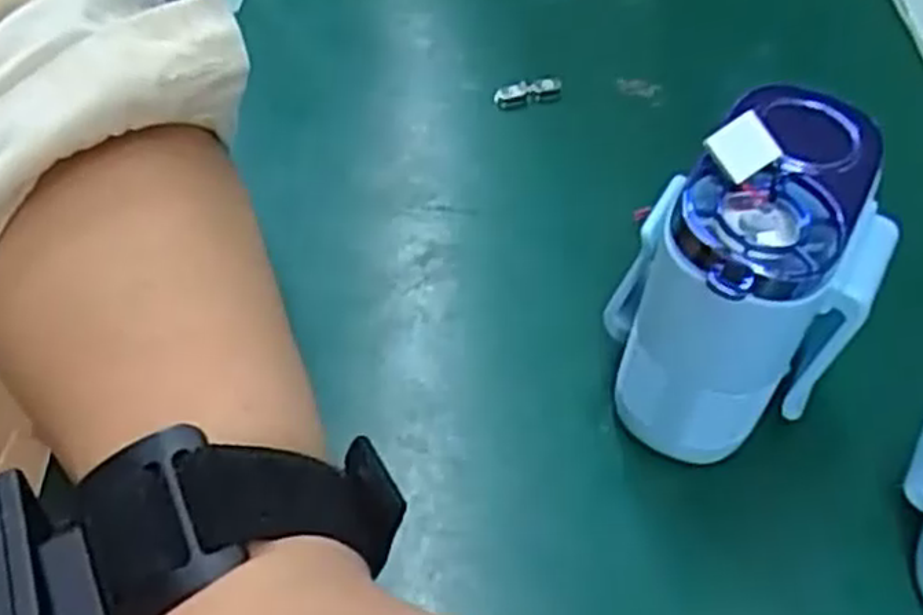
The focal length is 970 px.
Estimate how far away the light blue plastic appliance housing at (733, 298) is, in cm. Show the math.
Endpoints: (863, 112), (642, 443)
True size ≈ 10.1 cm
Size in the image = √((863 − 642)² + (443 − 112)²) = 398 px
Depth = focal length × true size / size in the image = 970 × 10.1 / 398 = 24.6 cm
